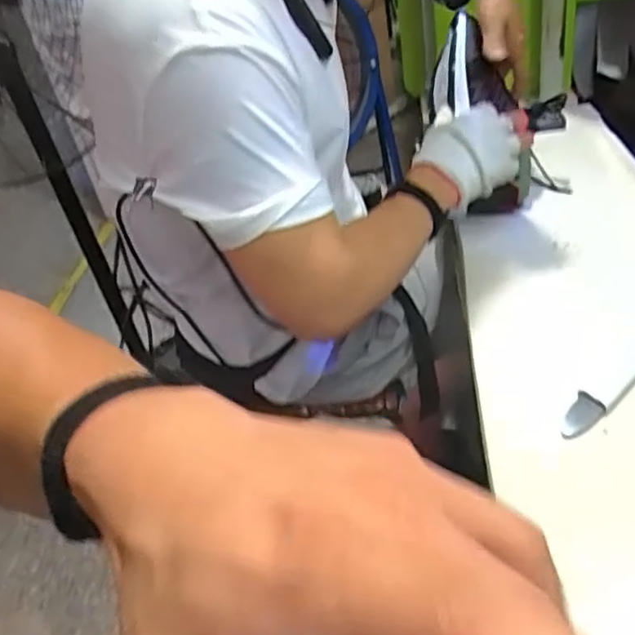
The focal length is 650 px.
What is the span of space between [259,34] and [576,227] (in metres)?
0.427

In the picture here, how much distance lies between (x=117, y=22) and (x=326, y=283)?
0.896 ft

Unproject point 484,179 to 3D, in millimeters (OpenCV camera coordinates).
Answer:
(185, -153, 703)

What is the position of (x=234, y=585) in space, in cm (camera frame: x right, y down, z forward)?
(-2.1, 6.9, 17.4)

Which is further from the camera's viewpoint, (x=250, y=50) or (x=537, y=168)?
(x=537, y=168)

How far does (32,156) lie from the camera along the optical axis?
1.268 meters

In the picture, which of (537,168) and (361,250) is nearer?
(361,250)

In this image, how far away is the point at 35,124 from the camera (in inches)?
49.49

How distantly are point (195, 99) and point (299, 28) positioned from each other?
0.523 feet

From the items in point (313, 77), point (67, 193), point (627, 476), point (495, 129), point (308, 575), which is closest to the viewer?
point (308, 575)

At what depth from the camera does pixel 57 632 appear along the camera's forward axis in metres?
1.243

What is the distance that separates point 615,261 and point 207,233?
1.365 ft

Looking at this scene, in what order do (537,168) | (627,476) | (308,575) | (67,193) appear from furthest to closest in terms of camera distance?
(67,193) > (537,168) > (627,476) > (308,575)

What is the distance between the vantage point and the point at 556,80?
101.5 cm

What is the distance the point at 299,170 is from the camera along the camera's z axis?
54.3 cm

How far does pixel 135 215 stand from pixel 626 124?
808 millimetres

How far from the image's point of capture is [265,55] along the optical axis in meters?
0.507

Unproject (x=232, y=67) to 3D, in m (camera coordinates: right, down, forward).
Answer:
(-0.065, -0.192, 0.500)

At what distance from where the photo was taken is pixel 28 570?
1383mm

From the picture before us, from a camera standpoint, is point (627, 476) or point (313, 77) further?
point (313, 77)

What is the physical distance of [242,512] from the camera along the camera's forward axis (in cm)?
18.9

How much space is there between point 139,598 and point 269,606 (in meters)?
0.048

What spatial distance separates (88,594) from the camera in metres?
1.329
